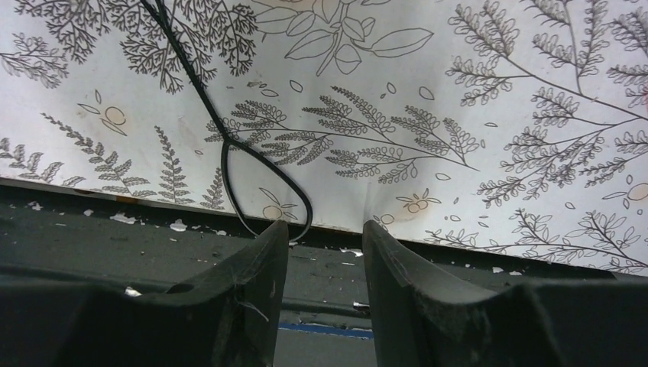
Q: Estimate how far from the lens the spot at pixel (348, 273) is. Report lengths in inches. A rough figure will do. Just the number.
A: 7
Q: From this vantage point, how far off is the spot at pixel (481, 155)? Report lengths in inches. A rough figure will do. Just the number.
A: 5
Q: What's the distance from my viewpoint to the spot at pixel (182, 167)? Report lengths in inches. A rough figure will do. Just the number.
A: 5
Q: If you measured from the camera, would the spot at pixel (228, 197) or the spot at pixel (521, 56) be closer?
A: spot at pixel (521, 56)
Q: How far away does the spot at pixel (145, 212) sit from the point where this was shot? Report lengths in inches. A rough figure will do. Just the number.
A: 6
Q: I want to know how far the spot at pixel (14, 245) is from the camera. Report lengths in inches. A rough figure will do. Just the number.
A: 6
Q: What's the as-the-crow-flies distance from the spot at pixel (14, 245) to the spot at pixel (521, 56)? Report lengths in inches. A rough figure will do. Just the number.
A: 9
